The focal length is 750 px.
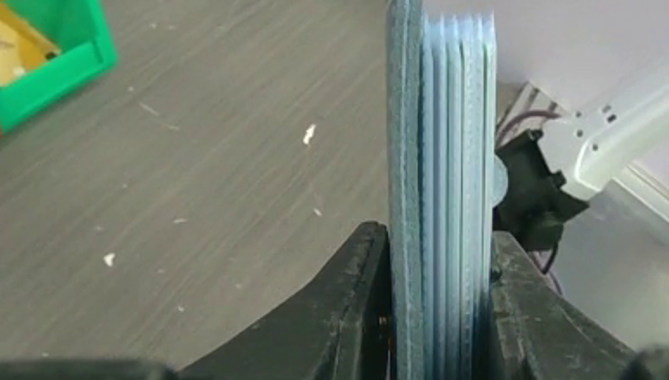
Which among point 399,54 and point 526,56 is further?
point 526,56

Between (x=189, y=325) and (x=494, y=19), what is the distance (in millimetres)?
547

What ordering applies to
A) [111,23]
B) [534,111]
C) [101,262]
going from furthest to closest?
[534,111] → [111,23] → [101,262]

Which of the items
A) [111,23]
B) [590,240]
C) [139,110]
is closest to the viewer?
[139,110]

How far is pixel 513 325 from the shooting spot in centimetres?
8.9

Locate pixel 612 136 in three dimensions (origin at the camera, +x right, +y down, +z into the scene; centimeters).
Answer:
(22.3, -4.3, 57.5)

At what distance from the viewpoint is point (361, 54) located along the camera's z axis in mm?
841

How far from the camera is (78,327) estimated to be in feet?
1.775

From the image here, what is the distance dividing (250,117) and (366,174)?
0.123 meters

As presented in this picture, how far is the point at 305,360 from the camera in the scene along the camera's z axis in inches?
3.20

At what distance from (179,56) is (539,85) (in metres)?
0.458

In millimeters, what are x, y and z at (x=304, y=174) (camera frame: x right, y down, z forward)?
(-25, -15, 704)

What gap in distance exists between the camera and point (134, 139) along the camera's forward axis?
647 millimetres

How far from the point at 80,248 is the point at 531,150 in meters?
0.361

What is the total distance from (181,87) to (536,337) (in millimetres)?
647

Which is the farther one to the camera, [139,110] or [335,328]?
[139,110]

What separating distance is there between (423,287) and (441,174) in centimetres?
1.7

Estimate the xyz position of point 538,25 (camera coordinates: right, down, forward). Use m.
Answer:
(0.250, -0.202, 0.885)

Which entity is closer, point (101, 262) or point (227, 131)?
point (101, 262)

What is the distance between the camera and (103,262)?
574mm

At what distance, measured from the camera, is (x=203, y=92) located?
711 mm

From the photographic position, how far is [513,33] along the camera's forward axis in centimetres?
90.6

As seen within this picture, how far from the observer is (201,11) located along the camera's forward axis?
0.771 m
